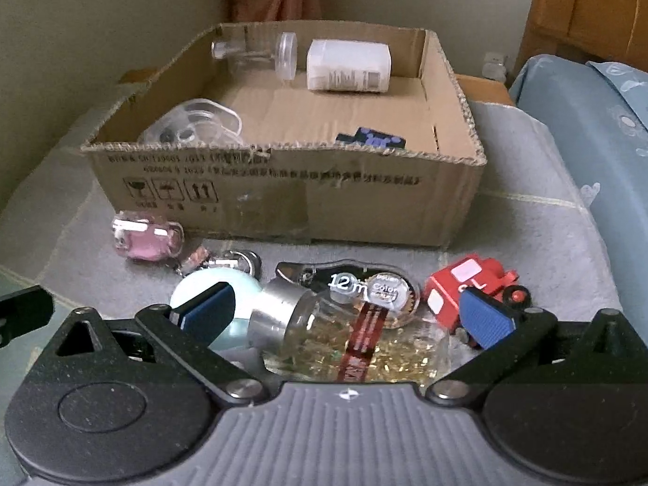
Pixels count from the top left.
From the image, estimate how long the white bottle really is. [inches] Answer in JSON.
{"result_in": 3.3}
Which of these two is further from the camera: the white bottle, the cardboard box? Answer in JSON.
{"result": "white bottle"}
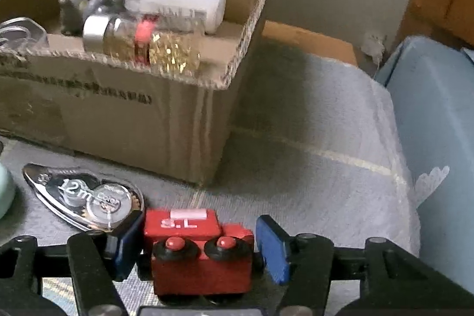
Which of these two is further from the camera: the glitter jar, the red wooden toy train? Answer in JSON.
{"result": "glitter jar"}
